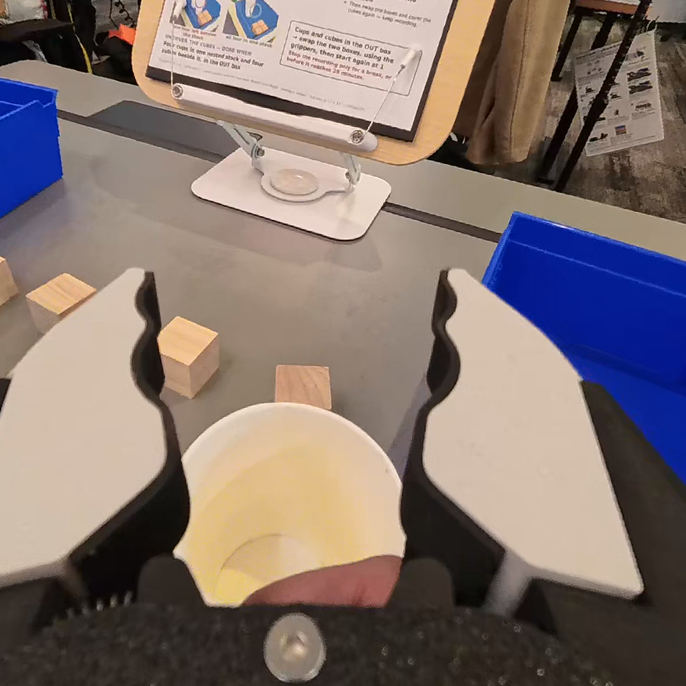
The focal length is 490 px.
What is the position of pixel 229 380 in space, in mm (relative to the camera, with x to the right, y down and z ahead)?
(-94, 28, 393)

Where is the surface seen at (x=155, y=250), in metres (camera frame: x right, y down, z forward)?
(-0.199, -0.099, 0.496)

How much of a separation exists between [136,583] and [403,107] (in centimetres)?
45.6

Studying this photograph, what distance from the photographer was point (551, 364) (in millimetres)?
97

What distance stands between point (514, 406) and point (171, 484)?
2.22 inches

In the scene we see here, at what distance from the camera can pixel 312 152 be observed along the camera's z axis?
705mm

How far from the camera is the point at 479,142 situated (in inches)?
65.94

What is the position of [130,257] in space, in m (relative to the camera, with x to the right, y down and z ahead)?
(-0.219, -0.088, 0.480)

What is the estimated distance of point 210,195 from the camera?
0.577 metres

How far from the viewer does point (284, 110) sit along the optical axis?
462mm

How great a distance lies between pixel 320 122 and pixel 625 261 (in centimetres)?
28.6

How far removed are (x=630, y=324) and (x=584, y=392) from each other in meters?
0.414

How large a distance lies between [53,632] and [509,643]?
46 mm

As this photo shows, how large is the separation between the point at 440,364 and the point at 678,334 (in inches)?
16.74

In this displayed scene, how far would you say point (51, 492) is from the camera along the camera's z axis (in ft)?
0.219

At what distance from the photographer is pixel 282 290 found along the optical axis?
18.88 inches

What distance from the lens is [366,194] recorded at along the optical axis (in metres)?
0.626

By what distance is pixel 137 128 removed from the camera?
69.1cm
